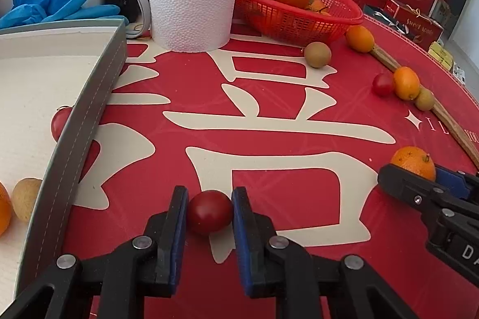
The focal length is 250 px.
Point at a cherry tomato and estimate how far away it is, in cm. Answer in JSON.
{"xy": [210, 212], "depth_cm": 10.2}
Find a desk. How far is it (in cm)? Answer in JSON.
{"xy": [296, 106], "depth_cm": 18.1}
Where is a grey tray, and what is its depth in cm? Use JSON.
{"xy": [91, 97], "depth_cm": 13.2}
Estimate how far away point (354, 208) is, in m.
0.130
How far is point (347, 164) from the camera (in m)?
0.151
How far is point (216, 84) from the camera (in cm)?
18.9
